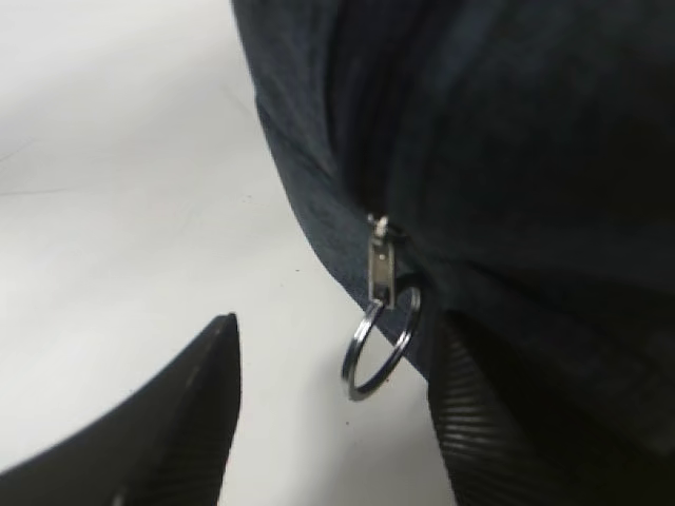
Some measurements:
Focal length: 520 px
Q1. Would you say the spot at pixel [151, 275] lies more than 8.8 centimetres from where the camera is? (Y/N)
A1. Y.

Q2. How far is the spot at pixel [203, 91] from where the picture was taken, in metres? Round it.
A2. 0.27 metres.

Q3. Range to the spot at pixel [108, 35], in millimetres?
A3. 326 millimetres.

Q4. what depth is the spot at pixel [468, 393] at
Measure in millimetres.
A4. 93 millimetres.

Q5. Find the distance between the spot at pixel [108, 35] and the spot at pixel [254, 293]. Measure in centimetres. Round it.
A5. 23 centimetres.

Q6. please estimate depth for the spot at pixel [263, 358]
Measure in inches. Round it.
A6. 7 inches.

